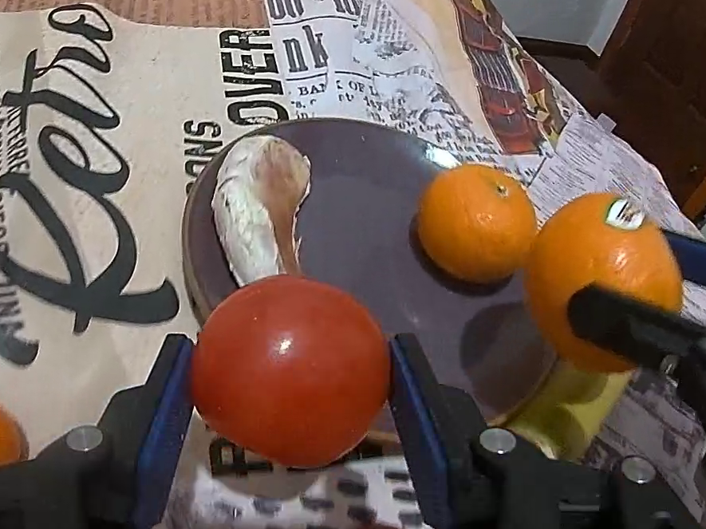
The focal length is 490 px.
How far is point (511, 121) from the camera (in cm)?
35.9
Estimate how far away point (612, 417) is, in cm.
20.6
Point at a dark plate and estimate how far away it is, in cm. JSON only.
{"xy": [370, 172], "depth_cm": 28.3}
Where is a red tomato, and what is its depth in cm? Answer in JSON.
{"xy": [290, 367], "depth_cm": 10.4}
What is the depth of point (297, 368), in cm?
10.4
